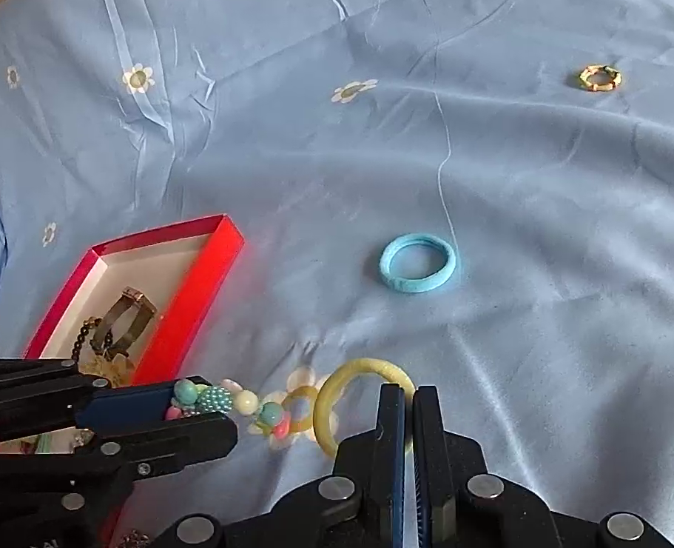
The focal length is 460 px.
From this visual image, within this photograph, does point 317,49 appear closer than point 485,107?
No

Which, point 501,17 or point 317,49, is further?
point 317,49

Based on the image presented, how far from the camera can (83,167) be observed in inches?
24.35

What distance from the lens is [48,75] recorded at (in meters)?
0.572

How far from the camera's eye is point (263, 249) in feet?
1.020

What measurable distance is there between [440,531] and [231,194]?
34.7cm

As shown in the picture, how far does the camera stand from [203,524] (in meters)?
0.071

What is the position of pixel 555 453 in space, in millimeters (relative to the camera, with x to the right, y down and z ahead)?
(71, 61, 131)

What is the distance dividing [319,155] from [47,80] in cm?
56.8

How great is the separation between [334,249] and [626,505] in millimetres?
203

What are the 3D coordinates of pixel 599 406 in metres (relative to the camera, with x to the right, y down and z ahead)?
(0.089, 0.046, 0.132)

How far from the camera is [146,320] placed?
0.317 metres

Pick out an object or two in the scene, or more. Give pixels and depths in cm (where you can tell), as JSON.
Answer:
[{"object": "pale yellow ring bangle", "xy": [351, 375]}, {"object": "red jewelry box", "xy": [211, 267], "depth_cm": 30.6}, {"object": "small gold ring", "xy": [600, 76]}, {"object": "blue hair band", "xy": [416, 266]}]

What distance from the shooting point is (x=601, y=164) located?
0.194 meters

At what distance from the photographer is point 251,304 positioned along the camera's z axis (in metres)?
0.277

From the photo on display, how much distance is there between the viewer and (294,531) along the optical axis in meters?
0.069

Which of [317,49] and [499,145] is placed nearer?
[499,145]

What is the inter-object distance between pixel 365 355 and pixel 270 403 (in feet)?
0.166
